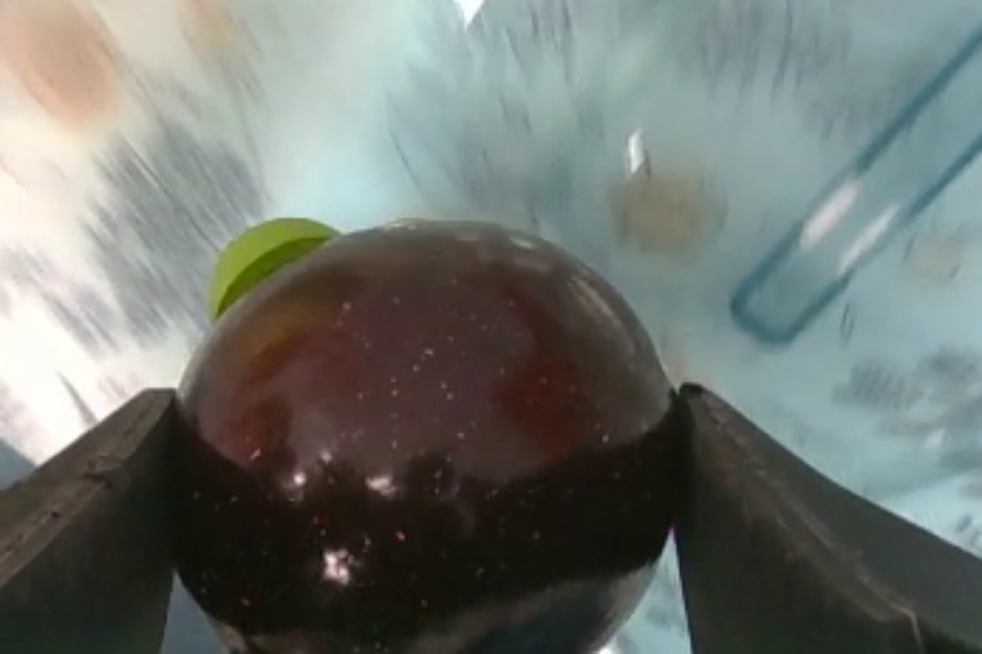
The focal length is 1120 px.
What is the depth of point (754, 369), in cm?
21.5
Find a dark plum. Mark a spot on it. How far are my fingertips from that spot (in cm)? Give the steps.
Where the fingertips would meet: pixel (431, 419), depth: about 14.9 cm
Dark plum: pixel (425, 488), depth: about 11.8 cm
Forward = object depth - fingertip depth = 11.8 - 14.9 = -3.1 cm
Right of the fingertips: about 0.0 cm
Down from the fingertips: about 0.3 cm
Straight-line distance = sqrt(forward^2 + right^2 + down^2) = sqrt((-3.1)^2 + 0.0^2 + 0.3^2) = 3.1 cm
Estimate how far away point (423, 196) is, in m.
0.231
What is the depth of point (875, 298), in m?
0.201
